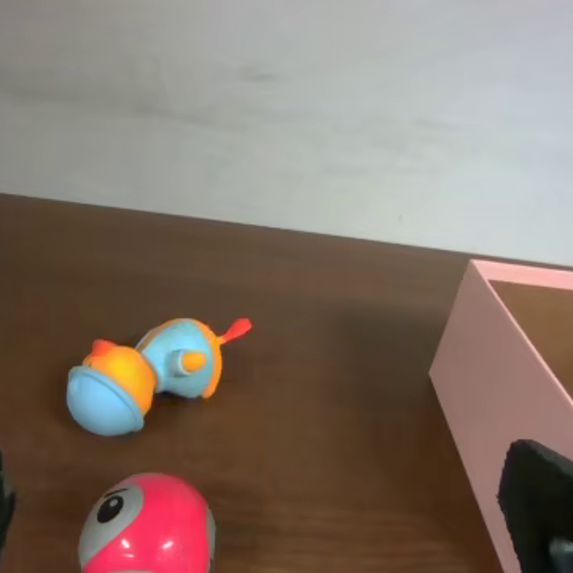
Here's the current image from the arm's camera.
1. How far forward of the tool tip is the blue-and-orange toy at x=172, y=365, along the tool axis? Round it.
That'd be 20 centimetres.
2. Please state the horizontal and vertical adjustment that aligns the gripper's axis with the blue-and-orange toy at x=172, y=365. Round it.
The gripper should go 6 centimetres left and 12 centimetres down.
